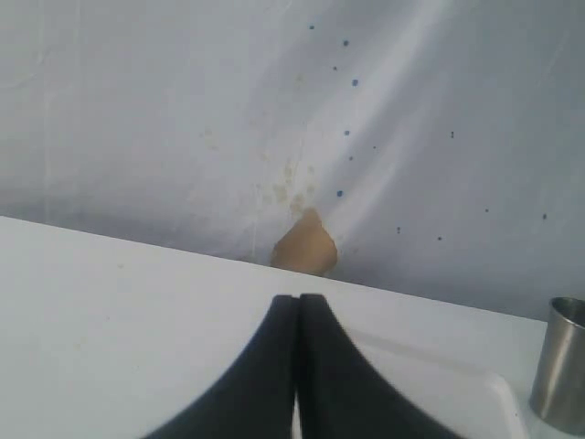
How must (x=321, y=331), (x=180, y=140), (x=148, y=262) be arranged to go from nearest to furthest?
(x=321, y=331), (x=148, y=262), (x=180, y=140)

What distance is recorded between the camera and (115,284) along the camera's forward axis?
24.41 inches

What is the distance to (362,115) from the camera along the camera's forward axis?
2.527 feet

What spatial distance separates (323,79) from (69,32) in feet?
1.419

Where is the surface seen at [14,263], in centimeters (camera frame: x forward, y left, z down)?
(62.7, 38.2, 8.9)

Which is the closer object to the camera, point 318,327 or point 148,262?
point 318,327

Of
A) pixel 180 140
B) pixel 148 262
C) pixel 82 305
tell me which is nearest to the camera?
pixel 82 305

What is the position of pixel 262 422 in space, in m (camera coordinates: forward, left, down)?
(0.063, 0.004, 0.031)

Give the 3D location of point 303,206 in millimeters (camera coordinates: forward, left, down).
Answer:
(814, -24, 13)

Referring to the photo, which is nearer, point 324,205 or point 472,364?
point 472,364

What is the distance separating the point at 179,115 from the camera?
0.787 metres

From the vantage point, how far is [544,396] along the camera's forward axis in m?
0.496

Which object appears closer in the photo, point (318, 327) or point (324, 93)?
point (318, 327)

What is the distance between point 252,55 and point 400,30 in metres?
0.245

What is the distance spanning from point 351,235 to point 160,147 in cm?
37.9

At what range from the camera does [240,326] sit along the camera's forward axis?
574 millimetres

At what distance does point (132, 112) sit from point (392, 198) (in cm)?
48.3

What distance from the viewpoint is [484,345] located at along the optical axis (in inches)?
25.09

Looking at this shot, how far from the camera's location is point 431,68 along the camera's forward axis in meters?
0.744

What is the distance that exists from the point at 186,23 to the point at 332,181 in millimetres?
360

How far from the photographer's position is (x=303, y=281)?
732 millimetres

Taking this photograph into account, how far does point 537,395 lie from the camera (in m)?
0.508

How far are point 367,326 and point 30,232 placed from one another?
1.811ft
